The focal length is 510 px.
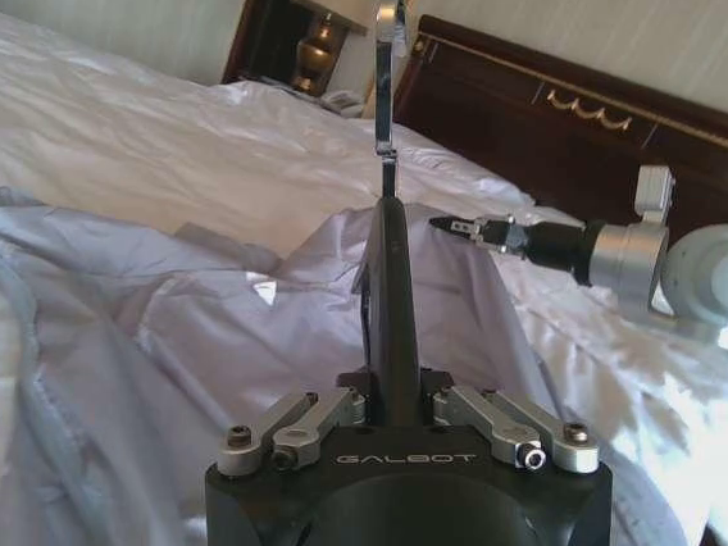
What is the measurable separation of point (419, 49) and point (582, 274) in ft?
7.426

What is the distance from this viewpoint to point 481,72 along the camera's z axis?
226.0 centimetres

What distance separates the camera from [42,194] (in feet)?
1.917

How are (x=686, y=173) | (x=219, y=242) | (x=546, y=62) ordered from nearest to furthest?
1. (x=219, y=242)
2. (x=686, y=173)
3. (x=546, y=62)

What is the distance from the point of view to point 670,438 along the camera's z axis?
2.306 ft

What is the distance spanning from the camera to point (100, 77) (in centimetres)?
120.5

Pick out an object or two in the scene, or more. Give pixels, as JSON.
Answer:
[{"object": "rumpled grey fabric", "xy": [182, 336]}, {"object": "hanger", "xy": [386, 274]}]

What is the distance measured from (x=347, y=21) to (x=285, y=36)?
1.325 m

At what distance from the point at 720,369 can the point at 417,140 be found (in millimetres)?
1585

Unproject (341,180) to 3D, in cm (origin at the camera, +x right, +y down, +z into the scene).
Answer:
(-5.4, -22.6, 122.5)

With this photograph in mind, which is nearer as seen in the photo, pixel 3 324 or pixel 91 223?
pixel 3 324

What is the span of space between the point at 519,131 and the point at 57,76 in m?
1.711

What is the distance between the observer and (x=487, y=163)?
7.363 feet

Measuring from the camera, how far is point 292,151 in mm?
1307

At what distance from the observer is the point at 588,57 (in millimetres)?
1989

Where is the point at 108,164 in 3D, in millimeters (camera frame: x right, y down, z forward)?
(-365, -155, 716)

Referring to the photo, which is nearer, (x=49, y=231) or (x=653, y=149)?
(x=49, y=231)

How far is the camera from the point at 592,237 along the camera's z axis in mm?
488
